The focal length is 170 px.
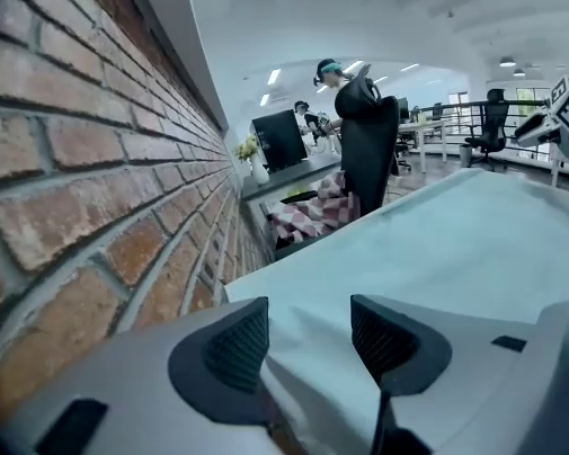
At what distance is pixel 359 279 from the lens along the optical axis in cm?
21.3

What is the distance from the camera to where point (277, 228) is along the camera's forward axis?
2.773ft

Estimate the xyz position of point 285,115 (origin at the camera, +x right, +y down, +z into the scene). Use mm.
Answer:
(-12, -933, 1251)

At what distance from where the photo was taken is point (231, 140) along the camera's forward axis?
195.9cm

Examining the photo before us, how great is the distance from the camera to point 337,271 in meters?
0.239

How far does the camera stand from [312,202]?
866mm

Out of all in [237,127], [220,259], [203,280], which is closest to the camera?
[203,280]

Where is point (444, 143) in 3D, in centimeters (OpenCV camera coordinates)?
(267.6, -141.5, 192.0)

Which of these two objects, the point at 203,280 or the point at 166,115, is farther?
the point at 166,115

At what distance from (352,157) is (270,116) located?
918 millimetres

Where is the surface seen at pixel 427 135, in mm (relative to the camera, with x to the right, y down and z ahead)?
(3186, -2074, 2705)

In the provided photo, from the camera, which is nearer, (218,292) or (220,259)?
(218,292)

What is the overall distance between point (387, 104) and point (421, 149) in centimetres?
239.2

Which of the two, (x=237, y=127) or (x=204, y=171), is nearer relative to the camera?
(x=204, y=171)

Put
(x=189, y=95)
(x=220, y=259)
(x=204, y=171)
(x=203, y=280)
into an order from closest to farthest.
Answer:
(x=203, y=280) < (x=220, y=259) < (x=204, y=171) < (x=189, y=95)

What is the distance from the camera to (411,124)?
189.1 centimetres

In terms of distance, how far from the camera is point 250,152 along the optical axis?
978 millimetres

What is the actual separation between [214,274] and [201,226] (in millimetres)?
107

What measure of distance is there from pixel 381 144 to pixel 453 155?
3529 millimetres

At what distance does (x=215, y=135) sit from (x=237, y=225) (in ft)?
3.350

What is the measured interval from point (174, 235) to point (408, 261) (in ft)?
1.115

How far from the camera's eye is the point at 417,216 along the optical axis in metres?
0.257

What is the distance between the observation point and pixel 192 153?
47.6 centimetres
